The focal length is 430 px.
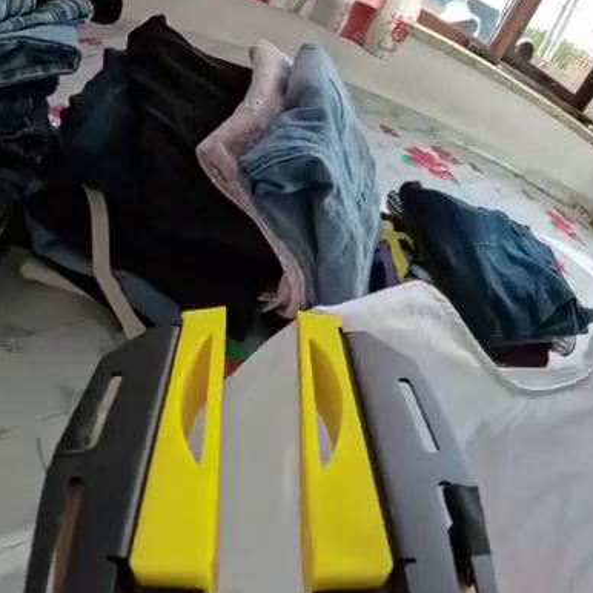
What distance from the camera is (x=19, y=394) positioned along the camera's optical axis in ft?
1.263

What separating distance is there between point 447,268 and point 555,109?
5.034 ft

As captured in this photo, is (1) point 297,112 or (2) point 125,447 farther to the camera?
(1) point 297,112

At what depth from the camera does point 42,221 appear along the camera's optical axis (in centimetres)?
39.6

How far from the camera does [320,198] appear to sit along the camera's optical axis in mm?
339

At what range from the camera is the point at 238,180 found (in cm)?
33.0

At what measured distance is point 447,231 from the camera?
61.7cm

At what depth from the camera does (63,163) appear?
35.6cm

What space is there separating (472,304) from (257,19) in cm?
122.8

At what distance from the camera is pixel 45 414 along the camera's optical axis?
383 mm

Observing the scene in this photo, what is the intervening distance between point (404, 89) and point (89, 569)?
5.652 feet

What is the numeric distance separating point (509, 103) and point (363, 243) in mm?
1536

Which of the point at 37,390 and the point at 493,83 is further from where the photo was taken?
the point at 493,83

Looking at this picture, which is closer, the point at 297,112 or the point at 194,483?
the point at 194,483

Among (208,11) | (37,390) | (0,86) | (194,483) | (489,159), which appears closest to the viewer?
(194,483)

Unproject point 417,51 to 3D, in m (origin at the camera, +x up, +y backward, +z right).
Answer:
(0.890, -1.402, 0.445)

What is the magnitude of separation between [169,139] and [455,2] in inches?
68.04

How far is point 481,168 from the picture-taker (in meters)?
1.574

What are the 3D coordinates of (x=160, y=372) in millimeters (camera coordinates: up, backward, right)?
(-17, -94, -31)

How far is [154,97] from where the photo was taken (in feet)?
1.228

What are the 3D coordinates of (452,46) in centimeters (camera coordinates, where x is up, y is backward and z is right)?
(92.2, -139.6, 58.2)

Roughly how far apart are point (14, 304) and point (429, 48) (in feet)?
5.101

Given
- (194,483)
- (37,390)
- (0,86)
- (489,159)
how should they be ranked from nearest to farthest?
(194,483), (0,86), (37,390), (489,159)
